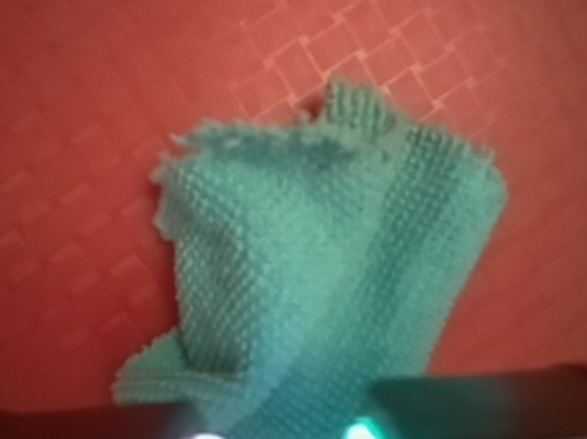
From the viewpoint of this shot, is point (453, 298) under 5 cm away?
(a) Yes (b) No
b
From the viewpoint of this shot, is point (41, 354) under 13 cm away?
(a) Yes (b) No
a
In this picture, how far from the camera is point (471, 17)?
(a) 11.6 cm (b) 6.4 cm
a
